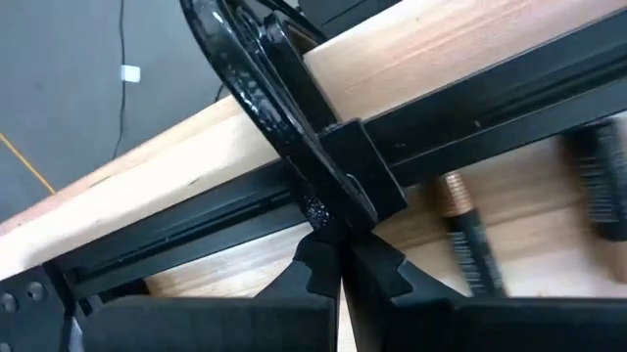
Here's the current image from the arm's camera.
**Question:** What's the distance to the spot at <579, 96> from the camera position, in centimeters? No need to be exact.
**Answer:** approximately 7cm

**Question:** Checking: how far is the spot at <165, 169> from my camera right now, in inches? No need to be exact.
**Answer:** approximately 4in

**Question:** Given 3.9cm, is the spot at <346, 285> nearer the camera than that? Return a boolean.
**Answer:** false

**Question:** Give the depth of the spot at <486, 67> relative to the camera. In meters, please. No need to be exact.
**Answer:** approximately 0.07m

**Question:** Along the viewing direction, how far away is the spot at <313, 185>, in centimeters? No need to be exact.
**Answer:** approximately 8cm

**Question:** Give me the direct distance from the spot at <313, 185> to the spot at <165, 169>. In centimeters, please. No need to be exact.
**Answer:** approximately 5cm

